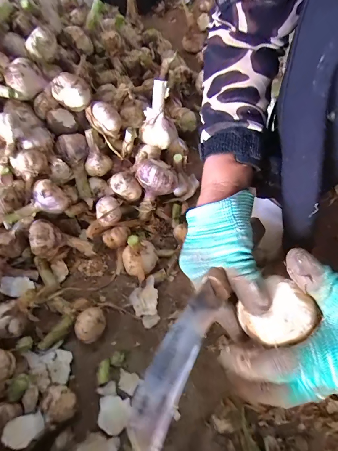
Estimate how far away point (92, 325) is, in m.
0.35
